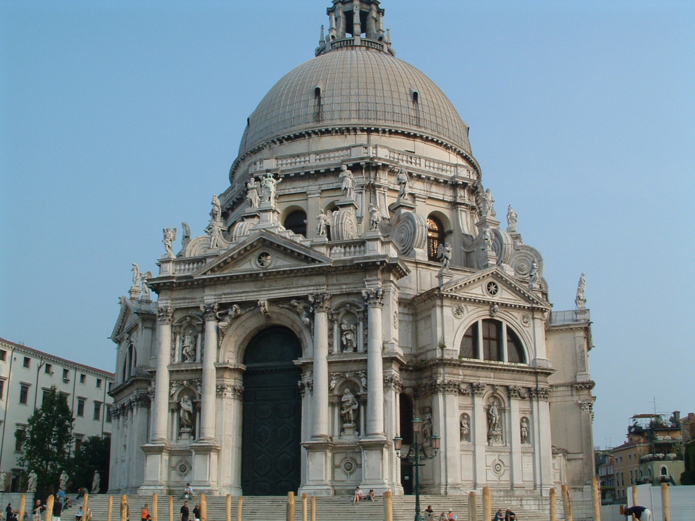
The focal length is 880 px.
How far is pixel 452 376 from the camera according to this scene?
127 ft

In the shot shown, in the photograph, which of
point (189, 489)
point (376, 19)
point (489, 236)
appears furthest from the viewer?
point (376, 19)

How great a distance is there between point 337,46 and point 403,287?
2249 cm

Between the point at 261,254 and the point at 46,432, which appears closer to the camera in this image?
the point at 261,254

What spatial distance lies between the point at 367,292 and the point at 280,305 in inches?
157

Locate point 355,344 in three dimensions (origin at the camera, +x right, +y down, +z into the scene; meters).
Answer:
(0.35, 3.52, 36.78)

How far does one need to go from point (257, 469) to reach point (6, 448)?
1071 inches

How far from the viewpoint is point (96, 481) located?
177ft

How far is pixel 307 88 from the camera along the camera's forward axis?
51281 mm

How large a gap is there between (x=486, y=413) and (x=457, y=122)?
67.3 feet

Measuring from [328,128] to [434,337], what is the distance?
15.2 meters

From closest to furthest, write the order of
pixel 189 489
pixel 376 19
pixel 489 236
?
1. pixel 189 489
2. pixel 489 236
3. pixel 376 19

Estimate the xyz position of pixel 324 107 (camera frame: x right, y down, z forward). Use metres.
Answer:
(-1.31, -8.70, 50.06)

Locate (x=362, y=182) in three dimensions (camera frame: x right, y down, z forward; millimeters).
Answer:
(809, -4076, 46156)

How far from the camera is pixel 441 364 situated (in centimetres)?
3850

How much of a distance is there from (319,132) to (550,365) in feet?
58.2

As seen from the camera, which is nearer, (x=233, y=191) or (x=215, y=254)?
(x=215, y=254)

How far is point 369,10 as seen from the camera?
192 ft

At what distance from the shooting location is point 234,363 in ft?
126

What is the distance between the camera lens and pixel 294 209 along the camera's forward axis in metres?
47.2

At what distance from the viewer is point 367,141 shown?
48.4 m

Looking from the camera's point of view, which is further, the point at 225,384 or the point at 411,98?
the point at 411,98

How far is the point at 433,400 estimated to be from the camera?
3881cm
